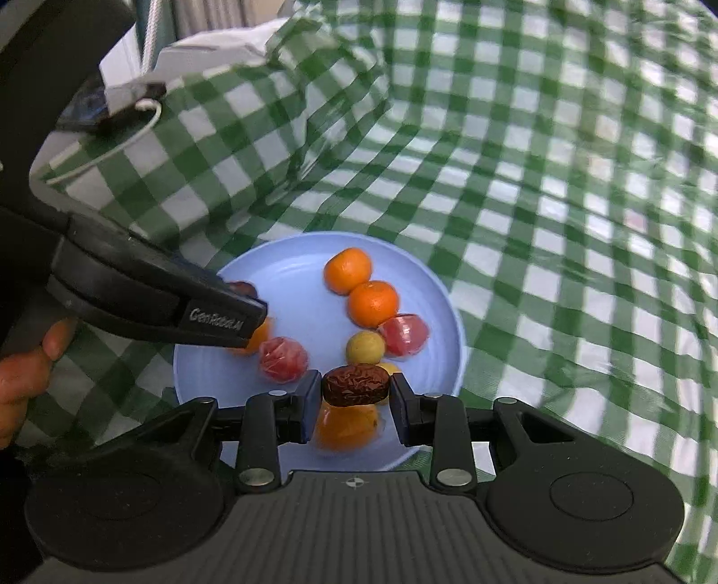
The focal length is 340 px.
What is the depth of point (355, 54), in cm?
33.2
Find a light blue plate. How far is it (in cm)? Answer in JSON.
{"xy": [285, 268], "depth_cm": 27.4}
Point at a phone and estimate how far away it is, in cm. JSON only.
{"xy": [116, 112], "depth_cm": 18.3}
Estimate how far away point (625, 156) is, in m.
0.308
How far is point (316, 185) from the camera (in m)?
0.363
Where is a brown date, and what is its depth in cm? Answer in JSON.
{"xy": [350, 384], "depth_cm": 13.9}
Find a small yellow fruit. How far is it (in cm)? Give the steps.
Location: (365, 347)
Edges: (346, 347), (385, 348)
Apparent span = √((385 - 346)² + (348 - 347)²) = 39 px
Actual span ≈ 2.5 cm
Distance from the camera = focal length × actual span / apparent span = 340 × 2.5 / 39 = 21.8 cm
